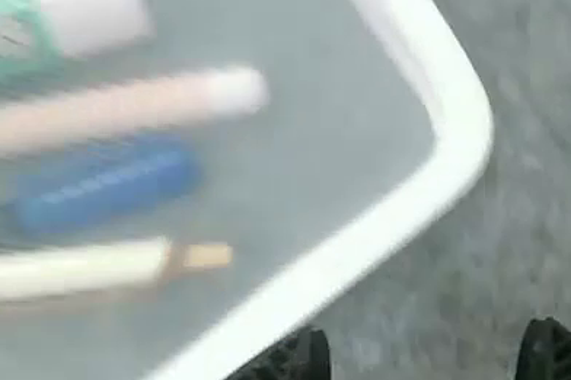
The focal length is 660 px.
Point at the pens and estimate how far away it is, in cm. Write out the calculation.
Position in the image: (98, 115)
Edge pixels: (89, 89), (98, 139)
Apparent span = sqrt((98 - 89)**2 + (139 - 89)**2) = 51 px
Real span ~ 1.2 cm
Distance = focal length * real span / apparent span = 660 * 1.2 / 51 = 15.5 cm
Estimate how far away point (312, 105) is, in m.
0.168
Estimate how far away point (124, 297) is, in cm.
16.1
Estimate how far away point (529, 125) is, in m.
0.176
